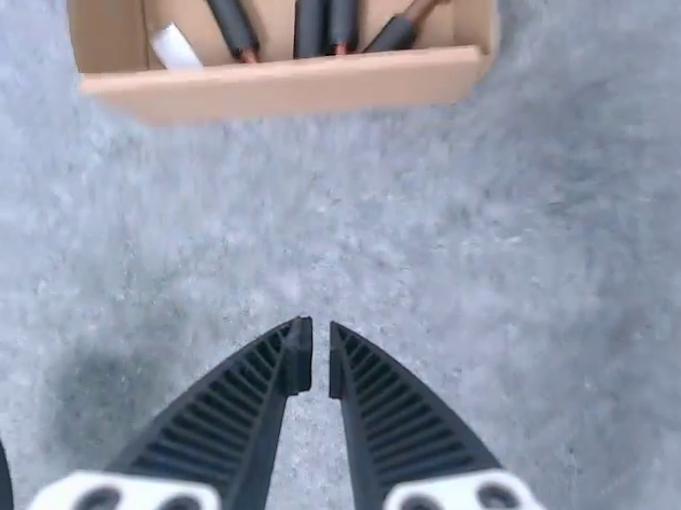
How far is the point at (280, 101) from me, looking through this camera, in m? 0.253 metres or so.
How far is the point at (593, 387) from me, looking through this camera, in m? Its depth is about 0.270 metres.
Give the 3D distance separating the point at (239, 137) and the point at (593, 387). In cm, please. That's roughly 24.2 centimetres.
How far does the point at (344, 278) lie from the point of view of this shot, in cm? It's roughly 28.1 centimetres from the lens.
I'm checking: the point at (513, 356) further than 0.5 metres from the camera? No
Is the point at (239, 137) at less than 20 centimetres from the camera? No
